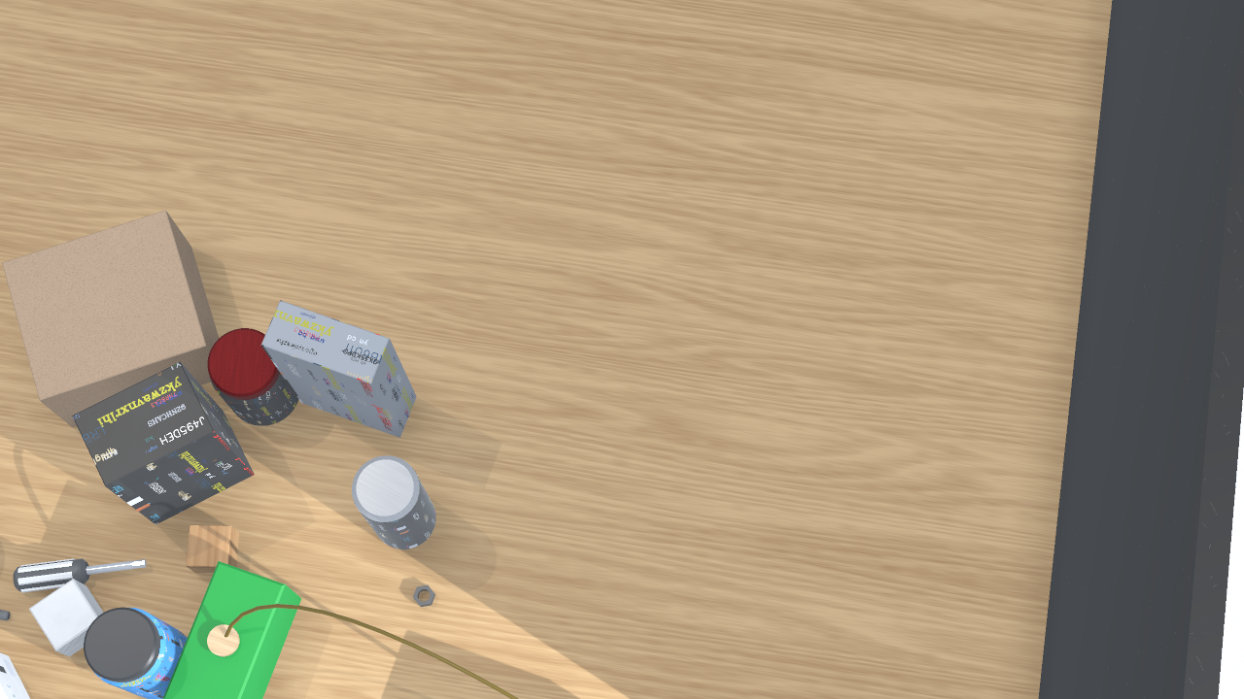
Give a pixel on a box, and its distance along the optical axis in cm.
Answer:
(163,445), 154.2 cm

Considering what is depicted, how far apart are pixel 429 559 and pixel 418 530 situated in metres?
0.058

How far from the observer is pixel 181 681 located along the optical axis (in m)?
1.578

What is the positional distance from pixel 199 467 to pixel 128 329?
131 mm

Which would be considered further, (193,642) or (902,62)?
(902,62)

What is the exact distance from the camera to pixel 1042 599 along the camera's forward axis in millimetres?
1667

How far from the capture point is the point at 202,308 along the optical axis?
66.57 inches

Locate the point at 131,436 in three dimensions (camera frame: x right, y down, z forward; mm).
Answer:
(-377, 67, 1545)

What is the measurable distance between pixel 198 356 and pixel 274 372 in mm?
74

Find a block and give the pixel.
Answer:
(211, 547)

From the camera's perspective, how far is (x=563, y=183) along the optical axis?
1.770 m

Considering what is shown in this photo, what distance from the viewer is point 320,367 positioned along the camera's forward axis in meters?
1.541

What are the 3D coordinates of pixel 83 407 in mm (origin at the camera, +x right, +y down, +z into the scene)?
(-449, 48, 1675)

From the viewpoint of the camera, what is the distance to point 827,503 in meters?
1.691

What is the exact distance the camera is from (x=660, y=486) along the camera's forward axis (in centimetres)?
169.7

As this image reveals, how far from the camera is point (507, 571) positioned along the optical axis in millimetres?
1679

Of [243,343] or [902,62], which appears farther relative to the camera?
[902,62]

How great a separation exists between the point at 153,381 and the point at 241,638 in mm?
215
